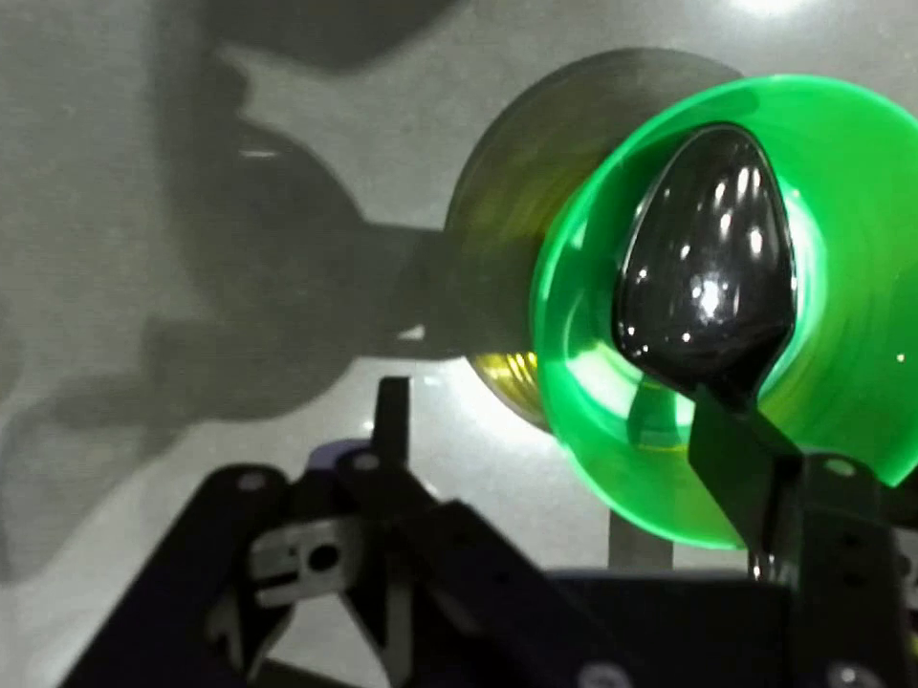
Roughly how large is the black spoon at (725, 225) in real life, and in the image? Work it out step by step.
True size ≈ 6.5 cm
Endpoints: (681, 392), (750, 133)
Apparent size = √((750 − 681)² + (392 − 133)²) = 268 px
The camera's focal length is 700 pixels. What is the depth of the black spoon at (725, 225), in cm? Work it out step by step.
Depth = focal length × true size ÷ apparent size = 700 × 6.5 ÷ 268 = 17.0 cm
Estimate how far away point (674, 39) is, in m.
0.203
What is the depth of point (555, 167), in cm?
20.6
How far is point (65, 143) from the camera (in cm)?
18.8
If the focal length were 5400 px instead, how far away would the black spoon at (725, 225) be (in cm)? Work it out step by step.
Depth = focal length × true size ÷ apparent size = 5400 × 6.5 ÷ 268 = 131.0 cm
